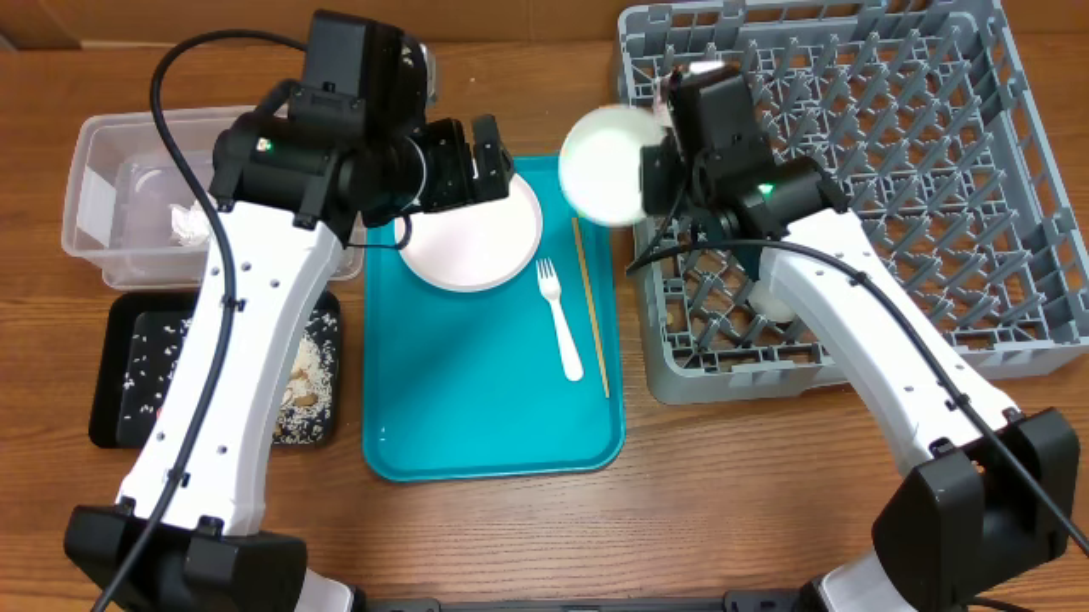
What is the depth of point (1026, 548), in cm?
45.3
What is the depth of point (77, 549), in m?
0.39
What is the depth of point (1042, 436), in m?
0.42
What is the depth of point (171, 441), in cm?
40.4
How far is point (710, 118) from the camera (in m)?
0.57
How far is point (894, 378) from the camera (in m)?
0.46
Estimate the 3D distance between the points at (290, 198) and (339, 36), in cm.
12.0
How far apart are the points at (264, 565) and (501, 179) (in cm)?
32.7
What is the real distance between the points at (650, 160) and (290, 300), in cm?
38.3
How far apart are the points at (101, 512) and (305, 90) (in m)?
0.27
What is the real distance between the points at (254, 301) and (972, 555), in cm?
42.2
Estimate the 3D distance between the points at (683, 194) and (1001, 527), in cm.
34.5
